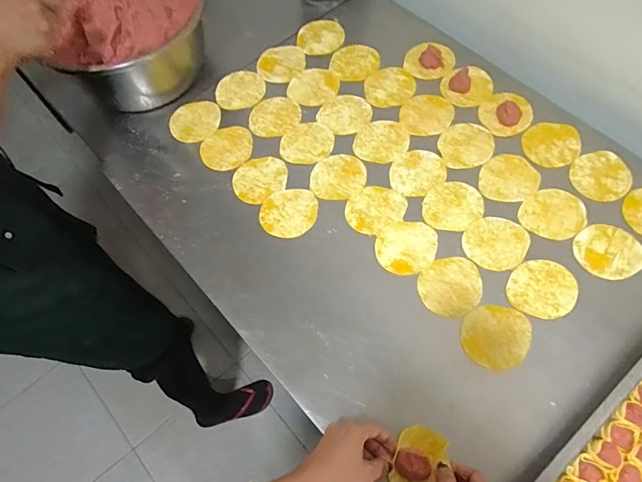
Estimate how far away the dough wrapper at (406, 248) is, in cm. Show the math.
Edge pixels: (374, 247), (437, 247)
True size ≈ 8.9 cm
Size in the image = 437 - 374 = 63 px
Focal length ≈ 430 px
Distance = focal length · true size / size in the image = 430 · 8.9 / 63 = 60.7 cm
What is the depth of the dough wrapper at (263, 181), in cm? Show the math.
Edge pixels: (231, 180), (287, 180)
True size ≈ 8.5 cm
Size in the image = 287 - 231 = 56 px
Distance = focal length · true size / size in the image = 430 · 8.5 / 56 = 65.3 cm
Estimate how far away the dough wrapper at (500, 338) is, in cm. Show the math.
Edge pixels: (459, 338), (531, 338)
True size ≈ 9.1 cm
Size in the image = 531 - 459 = 72 px
Distance = focal length · true size / size in the image = 430 · 9.1 / 72 = 54.3 cm
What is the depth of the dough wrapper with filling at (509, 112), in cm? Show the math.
Edge pixels: (477, 115), (533, 115)
True size ≈ 8.8 cm
Size in the image = 533 - 477 = 56 px
Distance = focal length · true size / size in the image = 430 · 8.8 / 56 = 67.6 cm
